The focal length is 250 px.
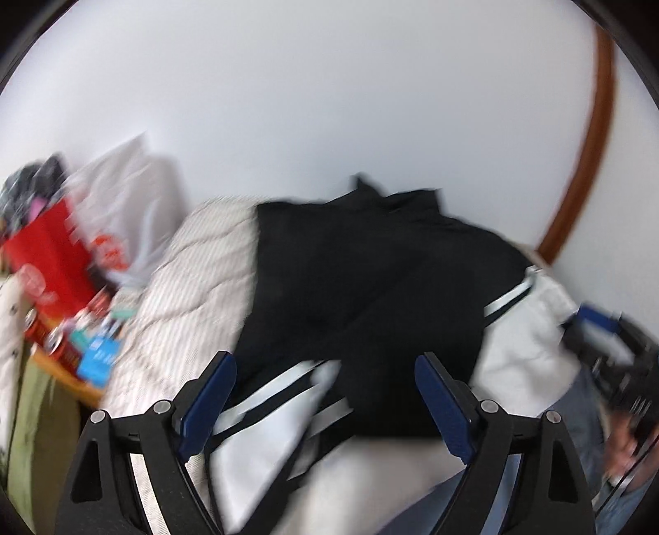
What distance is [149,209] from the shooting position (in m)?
0.383

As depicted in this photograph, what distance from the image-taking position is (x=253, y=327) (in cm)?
22.7

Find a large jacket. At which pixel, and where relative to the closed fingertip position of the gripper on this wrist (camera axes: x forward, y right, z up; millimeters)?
(350, 280), offset (197, 32, 39)

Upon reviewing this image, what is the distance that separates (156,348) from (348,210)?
0.372m

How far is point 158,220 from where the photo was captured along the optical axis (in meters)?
0.410

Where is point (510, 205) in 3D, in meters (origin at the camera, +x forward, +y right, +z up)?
(0.497, 0.472, 0.201)

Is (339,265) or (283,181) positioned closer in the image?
(339,265)

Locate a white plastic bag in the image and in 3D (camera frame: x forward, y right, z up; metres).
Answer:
(128,198), at (0.332, -0.355, 0.154)

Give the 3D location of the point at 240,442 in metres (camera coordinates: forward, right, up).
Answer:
(0.157, -0.065, -0.121)

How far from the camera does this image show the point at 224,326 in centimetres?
26.0

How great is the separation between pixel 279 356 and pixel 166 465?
177 mm

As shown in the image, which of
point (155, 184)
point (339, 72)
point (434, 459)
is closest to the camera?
point (434, 459)

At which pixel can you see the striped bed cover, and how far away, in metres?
[198, 268], 0.316 metres

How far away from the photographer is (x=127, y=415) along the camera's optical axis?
0.530ft

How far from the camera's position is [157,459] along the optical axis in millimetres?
43

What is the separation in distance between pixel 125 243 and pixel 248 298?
31.6 cm

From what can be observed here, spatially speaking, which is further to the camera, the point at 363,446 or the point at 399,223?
the point at 399,223

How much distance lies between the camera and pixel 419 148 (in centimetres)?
41.7

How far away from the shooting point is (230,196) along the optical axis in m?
0.467

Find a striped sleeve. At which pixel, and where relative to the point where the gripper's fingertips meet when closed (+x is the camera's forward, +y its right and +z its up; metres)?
(268, 412), offset (0.056, -0.047, -0.071)

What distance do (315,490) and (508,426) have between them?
170 mm
